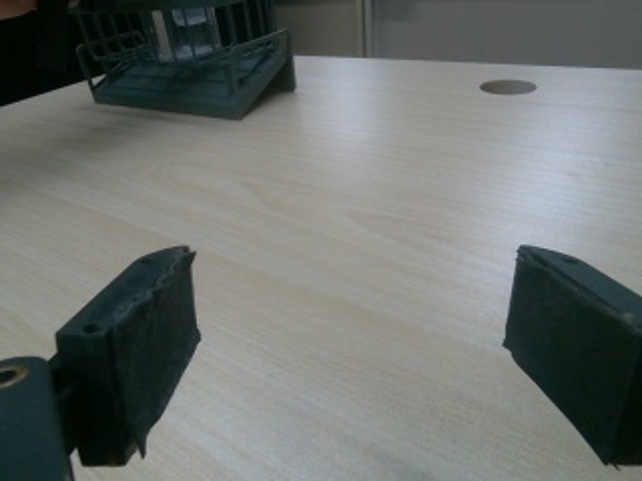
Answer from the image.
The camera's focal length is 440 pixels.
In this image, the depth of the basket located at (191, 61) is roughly 44.5 centimeters.
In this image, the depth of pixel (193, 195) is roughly 28.9 centimeters.
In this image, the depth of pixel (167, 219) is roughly 26.5 centimeters.
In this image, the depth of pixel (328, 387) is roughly 15.9 centimeters.
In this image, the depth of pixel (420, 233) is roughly 23.3 centimeters.
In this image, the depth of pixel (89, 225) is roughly 26.7 centimeters.
